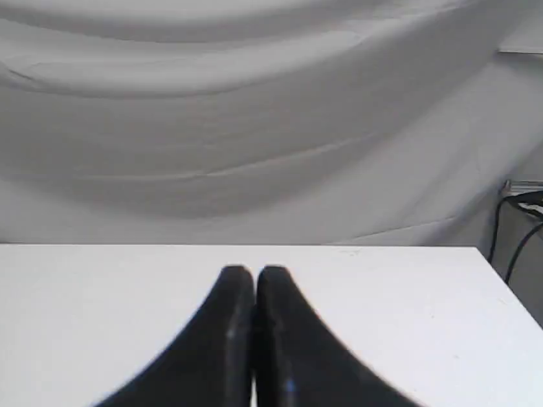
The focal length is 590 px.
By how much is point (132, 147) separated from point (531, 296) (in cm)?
88.7

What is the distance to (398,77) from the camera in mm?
1084

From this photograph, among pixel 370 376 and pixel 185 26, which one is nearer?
pixel 370 376

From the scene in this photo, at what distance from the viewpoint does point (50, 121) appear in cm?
101.9

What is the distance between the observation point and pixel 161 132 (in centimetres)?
106.4

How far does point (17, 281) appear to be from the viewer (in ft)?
2.002

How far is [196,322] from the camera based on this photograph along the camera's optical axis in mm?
92

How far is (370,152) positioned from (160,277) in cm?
64.9

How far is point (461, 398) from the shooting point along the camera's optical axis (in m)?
0.461

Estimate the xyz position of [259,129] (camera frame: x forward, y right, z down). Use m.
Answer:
(1.093, -0.023, -0.138)

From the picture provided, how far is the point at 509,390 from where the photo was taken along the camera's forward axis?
472 mm

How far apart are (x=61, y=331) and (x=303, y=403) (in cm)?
50.8

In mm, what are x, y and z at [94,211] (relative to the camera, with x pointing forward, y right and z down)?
(1131, -342, 15)

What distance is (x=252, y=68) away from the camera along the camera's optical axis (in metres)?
1.023

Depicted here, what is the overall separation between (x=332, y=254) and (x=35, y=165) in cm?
63.8

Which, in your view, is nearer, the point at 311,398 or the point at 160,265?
the point at 311,398

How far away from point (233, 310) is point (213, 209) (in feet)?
3.567

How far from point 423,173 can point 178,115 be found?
0.509 meters

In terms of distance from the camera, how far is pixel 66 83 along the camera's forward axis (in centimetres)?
98.8

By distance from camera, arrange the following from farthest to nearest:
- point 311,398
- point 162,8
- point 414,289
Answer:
point 162,8 → point 414,289 → point 311,398

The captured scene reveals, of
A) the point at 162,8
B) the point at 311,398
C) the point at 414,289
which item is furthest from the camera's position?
the point at 162,8

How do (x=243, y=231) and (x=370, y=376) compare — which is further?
(x=243, y=231)

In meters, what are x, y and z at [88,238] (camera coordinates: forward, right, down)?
(1.159, -0.360, 0.069)
